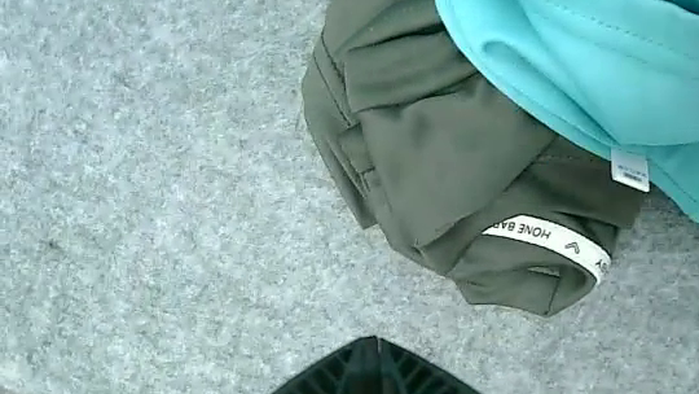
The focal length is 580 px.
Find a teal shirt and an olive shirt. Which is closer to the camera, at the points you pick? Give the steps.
Teal shirt: pixel (621, 34), depth ~ 16.5 cm
Olive shirt: pixel (427, 152), depth ~ 19.9 cm
Depths: 16.5 < 19.9
Closer: teal shirt
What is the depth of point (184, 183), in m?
0.250
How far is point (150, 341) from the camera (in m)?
0.265
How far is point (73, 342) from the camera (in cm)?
26.8
